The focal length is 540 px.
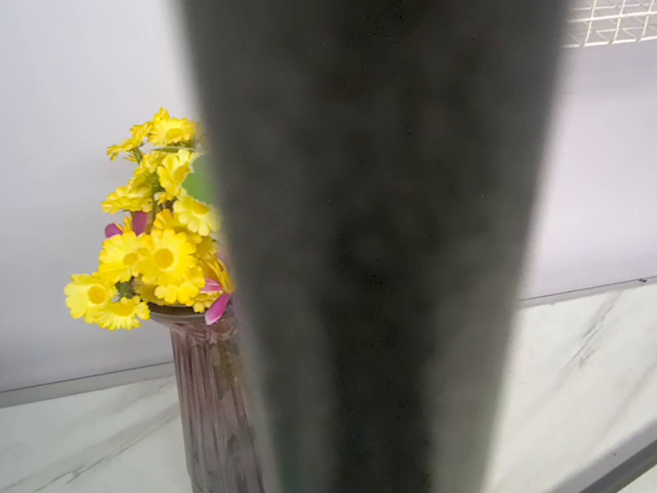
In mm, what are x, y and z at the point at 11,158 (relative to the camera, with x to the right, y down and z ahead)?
(-216, -57, 405)

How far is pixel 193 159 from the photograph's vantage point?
222mm

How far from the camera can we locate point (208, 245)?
243mm

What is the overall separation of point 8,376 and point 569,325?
518 mm

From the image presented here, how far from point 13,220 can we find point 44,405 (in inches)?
6.22

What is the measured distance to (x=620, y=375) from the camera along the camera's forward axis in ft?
1.508

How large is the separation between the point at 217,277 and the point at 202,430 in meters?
0.134

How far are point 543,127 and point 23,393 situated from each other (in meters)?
0.560

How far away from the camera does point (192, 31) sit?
2.04 inches

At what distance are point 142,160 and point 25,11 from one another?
16.9 cm

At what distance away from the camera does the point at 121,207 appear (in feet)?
0.836

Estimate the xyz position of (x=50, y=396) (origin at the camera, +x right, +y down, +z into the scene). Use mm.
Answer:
(-239, 123, 508)

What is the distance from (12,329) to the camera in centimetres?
49.3

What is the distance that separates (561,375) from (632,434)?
0.233 feet

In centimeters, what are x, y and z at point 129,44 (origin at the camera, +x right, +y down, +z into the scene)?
(-12.6, -12.3, 36.9)

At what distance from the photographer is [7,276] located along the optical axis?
0.460 m

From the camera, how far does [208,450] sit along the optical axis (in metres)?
0.350

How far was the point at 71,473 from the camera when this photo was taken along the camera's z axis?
0.447 m
